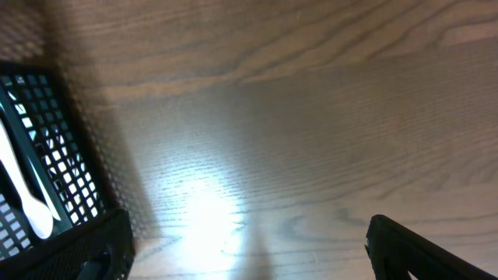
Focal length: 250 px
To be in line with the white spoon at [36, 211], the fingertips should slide 25.4 centimeters left.
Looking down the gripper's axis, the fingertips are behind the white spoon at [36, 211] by 16.5 centimeters.
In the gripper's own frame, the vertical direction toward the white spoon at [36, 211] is down.
